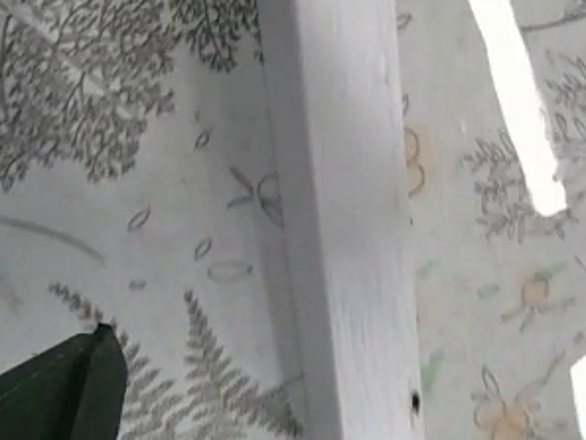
Can you see whether point (10,89) or point (148,381) is farther from the camera? Point (148,381)
What's the z-distance of point (328,196) from the camera? In inches, please. 7.0 in
In this image, is point (194,403) over 4.4 in away from the camera? (yes/no) Yes
Camera-to-point (131,249) range? In inches, please. 7.3 in
dist point (10,89) to point (194,403)? In inches, please. 3.2 in
How much distance separates the camera from point (174,83)? In inches, please. 6.9 in
